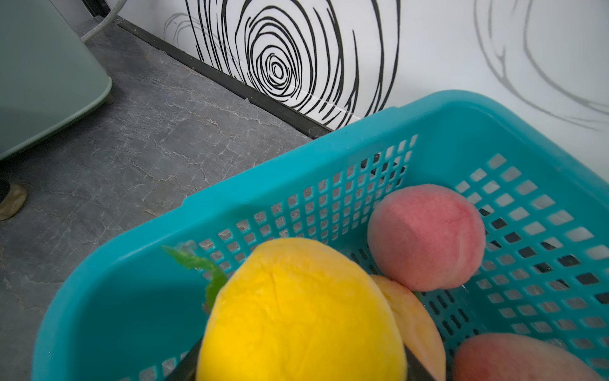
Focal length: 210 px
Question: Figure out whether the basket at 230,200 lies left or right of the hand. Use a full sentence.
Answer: In this image, the basket at 230,200 sits on the gripper's left.

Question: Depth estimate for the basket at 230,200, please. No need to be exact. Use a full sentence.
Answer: The camera is separated from the basket at 230,200 by 0.11 meters.

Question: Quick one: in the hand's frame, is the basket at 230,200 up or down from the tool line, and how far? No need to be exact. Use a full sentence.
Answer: According to the wrist camera, the basket at 230,200 sits relative to the claw's center line at 0.03 meters up.

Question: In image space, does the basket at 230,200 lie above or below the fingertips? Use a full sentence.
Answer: In the picture, the basket at 230,200 is above the fingertips.

